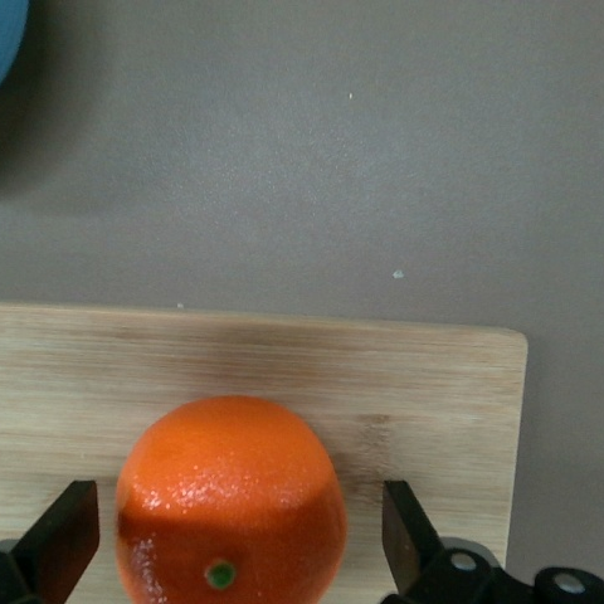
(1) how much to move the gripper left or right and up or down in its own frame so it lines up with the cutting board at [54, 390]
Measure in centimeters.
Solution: 7.4 cm to the left, 2.8 cm up.
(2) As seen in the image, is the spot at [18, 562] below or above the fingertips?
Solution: Below.
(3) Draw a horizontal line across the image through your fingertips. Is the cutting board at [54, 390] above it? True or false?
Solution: True.
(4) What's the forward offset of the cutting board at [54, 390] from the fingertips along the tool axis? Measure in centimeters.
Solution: 2.6 cm.
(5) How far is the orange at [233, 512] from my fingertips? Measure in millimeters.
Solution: 27 mm.
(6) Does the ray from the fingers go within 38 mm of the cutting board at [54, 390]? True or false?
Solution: False.
